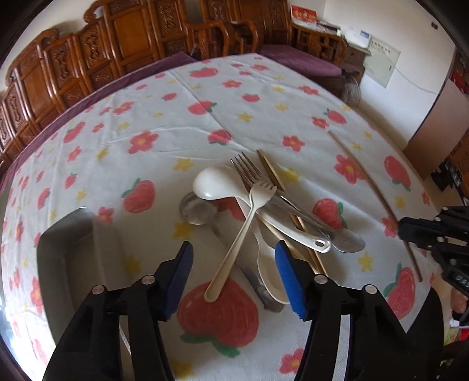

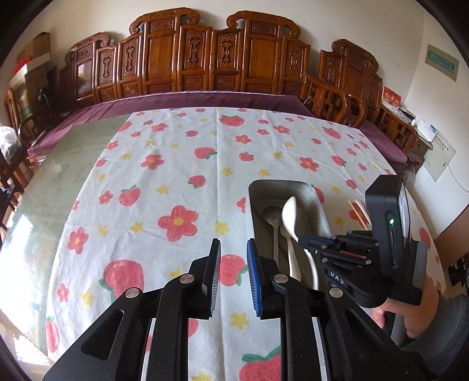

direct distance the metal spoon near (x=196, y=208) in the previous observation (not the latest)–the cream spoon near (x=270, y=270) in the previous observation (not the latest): 105 millimeters
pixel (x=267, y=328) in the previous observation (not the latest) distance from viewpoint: 141 millimeters
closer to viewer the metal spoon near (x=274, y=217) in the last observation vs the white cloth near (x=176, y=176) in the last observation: The metal spoon
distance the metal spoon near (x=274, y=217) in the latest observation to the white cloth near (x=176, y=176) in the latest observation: 213 millimeters
